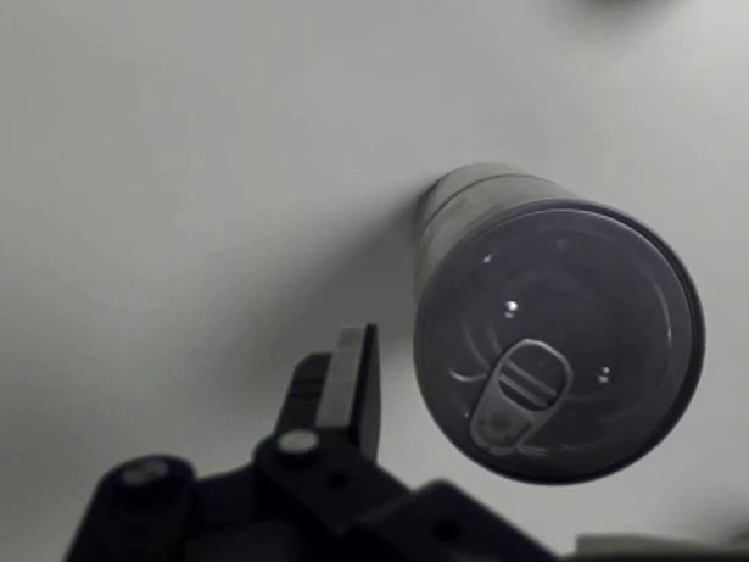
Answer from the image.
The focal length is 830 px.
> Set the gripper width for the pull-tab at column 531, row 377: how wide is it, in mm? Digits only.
19
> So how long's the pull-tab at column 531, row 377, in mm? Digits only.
31
